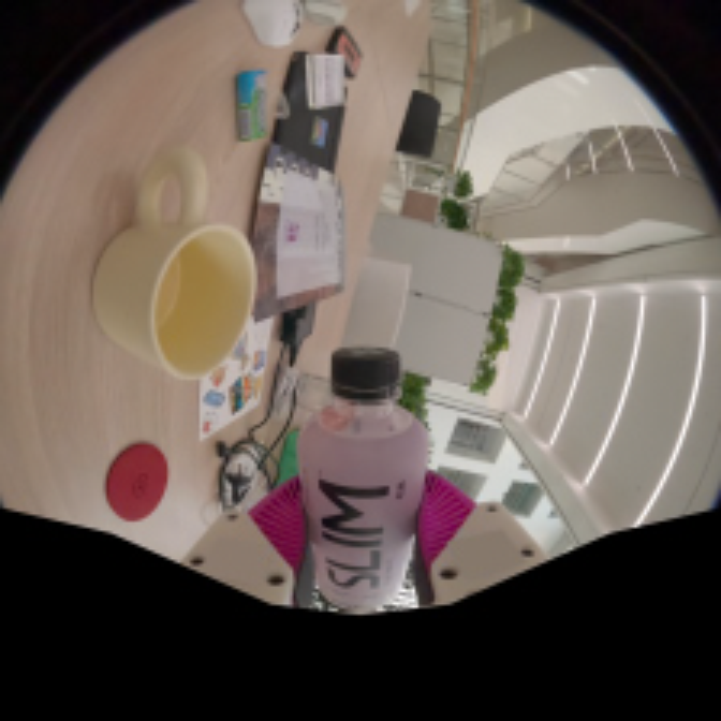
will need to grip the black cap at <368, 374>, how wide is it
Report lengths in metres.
My estimate is 0.022m.
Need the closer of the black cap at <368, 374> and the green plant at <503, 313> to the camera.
Closer: the black cap
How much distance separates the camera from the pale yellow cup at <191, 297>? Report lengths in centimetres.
The camera is 17.7cm from the pale yellow cup at <191, 297>.
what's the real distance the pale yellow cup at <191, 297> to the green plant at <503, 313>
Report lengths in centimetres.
Somewhere around 306.4cm.
